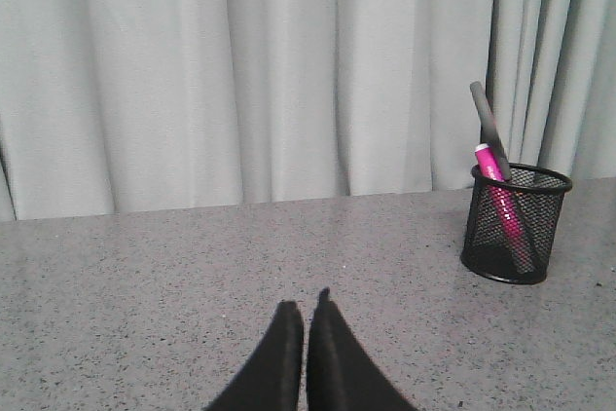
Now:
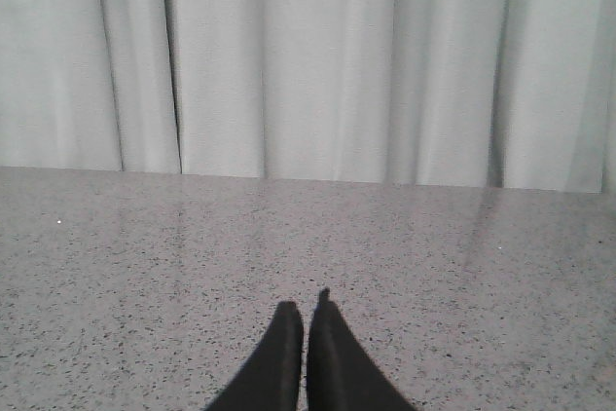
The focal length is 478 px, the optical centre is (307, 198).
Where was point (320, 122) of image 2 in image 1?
[168, 149]
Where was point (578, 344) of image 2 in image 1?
[407, 362]
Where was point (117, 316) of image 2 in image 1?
out of view
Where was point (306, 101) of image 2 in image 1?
[150, 129]
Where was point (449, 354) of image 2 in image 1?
hidden
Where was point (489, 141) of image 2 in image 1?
[334, 153]
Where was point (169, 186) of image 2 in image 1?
[0, 239]
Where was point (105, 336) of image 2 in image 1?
out of view
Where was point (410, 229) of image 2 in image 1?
[265, 257]
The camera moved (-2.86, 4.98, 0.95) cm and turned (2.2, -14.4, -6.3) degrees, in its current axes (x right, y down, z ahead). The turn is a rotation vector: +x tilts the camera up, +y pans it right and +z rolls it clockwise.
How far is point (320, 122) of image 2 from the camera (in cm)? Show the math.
Same point in image 1: (168, 149)
Lens distortion: small
Corrected for the turn = (168, 149) rotated by (-2.2, 14.4, 6.3) degrees = (297, 161)
Disparity in y = 161 - 122 = 39 px
Pixels from centre = 161 - 198 = -37 px
Depth = (focal length * move down - pixels from centre * move ahead) / disparity = (478 * 4.98 - (-37) * 0.95) / 39 = (2380.44 - (-35.15)) / 39 = 2415.59 / 39 = 61.9 cm
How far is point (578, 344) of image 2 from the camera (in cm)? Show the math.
Same point in image 1: (407, 362)
Lens distortion: small
Corrected for the turn = (407, 362) rotated by (-2.2, 14.4, 6.3) degrees = (522, 416)
Disparity in y = 416 - 344 = 72 px
Pixels from centre = 416 - 198 = 218 px
Depth = (focal length * move down - pixels from centre * move ahead) / disparity = (478 * 4.98 - 218 * 0.95) / 72 = (2380.44 - 207.1) / 72 = 2173.34 / 72 = 30.2 cm
